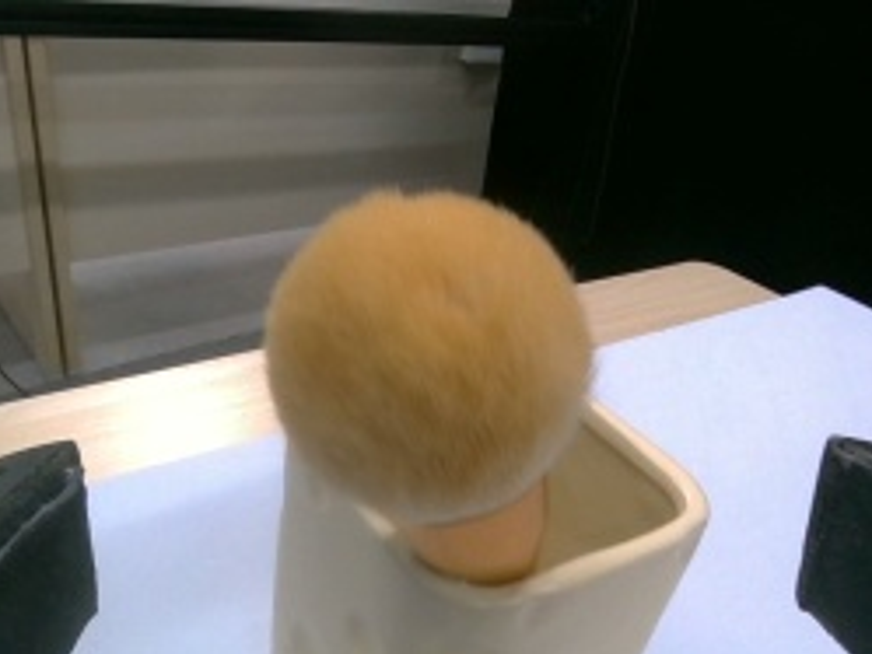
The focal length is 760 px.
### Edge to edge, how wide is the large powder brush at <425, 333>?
It's about 4.4 centimeters across.

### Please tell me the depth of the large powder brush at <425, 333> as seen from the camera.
Close to 9.1 centimeters.

